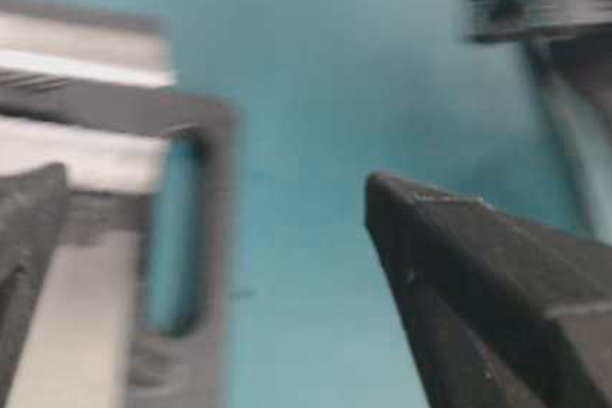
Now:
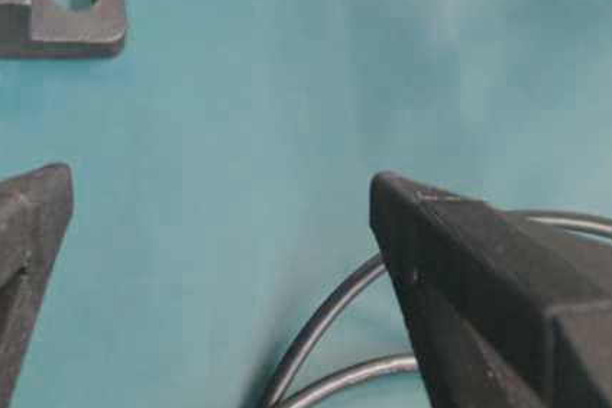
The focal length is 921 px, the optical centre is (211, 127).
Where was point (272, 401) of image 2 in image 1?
out of view
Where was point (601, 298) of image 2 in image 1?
on the gripper
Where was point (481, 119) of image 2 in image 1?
out of view
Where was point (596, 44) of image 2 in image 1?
out of view
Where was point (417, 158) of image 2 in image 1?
out of view
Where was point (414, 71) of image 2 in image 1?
out of view
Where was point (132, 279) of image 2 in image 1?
out of view
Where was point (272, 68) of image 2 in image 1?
out of view
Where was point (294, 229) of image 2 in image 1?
out of view
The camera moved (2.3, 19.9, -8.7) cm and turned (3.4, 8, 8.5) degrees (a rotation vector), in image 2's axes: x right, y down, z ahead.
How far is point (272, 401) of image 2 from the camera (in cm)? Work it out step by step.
Match in image 1: out of view, so can't triangulate
Depth ≈ 25.0 cm
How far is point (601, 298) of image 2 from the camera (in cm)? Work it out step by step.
Match in image 1: it moves with the camera, so can't triangulate
Depth ≈ 9.4 cm
